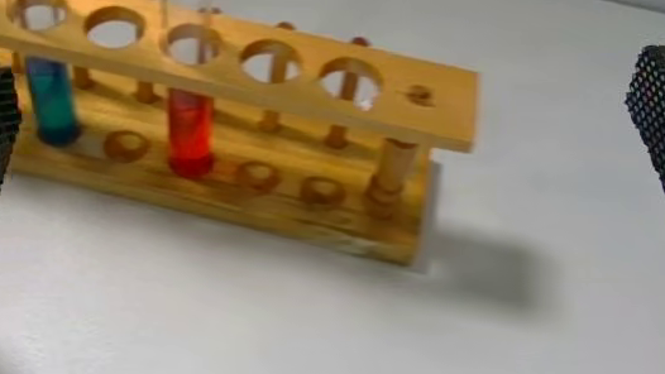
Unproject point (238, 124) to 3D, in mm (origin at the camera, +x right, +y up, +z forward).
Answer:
(-43, 29, 369)

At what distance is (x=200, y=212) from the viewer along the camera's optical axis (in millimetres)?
351

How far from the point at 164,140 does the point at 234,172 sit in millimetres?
34

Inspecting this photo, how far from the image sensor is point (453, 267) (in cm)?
36.0

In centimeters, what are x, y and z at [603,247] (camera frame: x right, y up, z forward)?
(11.9, -2.6, 38.0)

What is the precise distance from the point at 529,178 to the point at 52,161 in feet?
0.716

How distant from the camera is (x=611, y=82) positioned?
1.474 ft

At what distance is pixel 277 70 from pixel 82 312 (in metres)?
0.123

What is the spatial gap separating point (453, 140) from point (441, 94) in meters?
0.019

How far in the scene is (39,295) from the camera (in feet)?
1.052

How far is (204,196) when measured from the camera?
34.4 centimetres

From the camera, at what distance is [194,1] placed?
26.6cm

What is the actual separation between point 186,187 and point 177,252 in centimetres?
2.7

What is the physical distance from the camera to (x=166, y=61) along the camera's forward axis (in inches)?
11.38

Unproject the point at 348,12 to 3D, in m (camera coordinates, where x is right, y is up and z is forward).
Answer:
(0.008, 0.097, 0.452)

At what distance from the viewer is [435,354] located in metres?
0.334

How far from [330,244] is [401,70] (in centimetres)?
8.8

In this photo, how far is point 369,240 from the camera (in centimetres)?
34.7
